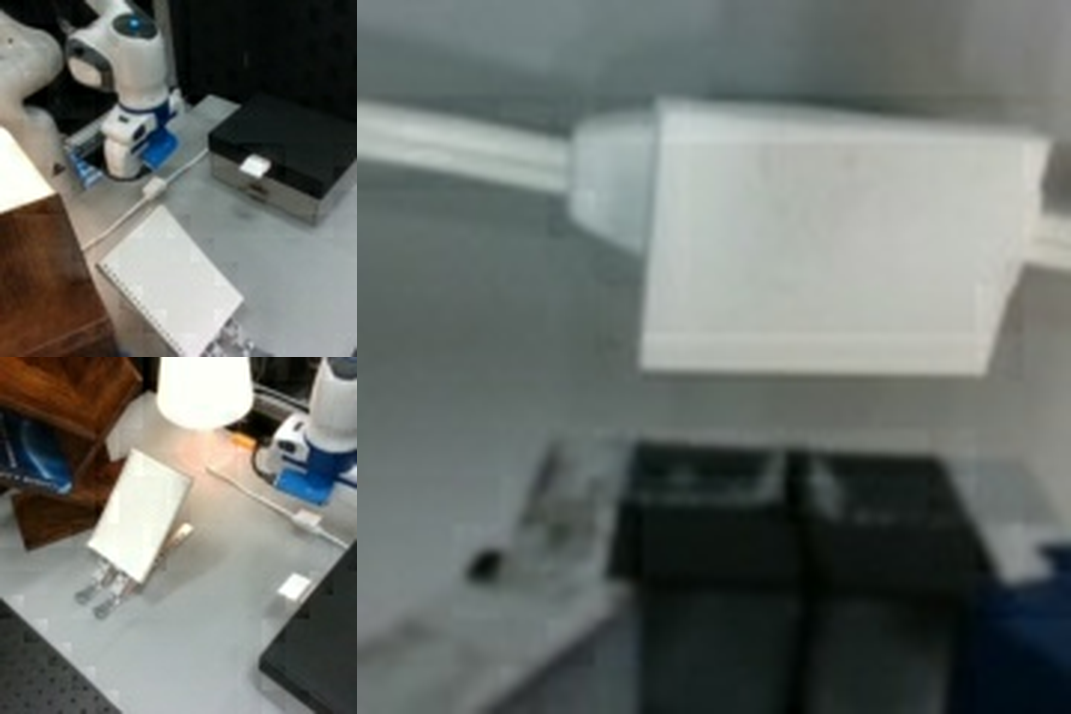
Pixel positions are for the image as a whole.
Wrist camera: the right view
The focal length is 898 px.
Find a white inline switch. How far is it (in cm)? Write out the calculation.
Location: (818, 247)
Opposite edges: (621, 238), (1032, 238)
Size in the image = 1032 − 621 = 411 px
Actual size ≈ 4.8 cm
Distance from the camera = focal length × actual size / size in the image = 898 × 4.8 / 411 = 10.5 cm
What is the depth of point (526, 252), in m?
0.129
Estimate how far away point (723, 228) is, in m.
0.101
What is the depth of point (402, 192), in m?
0.126
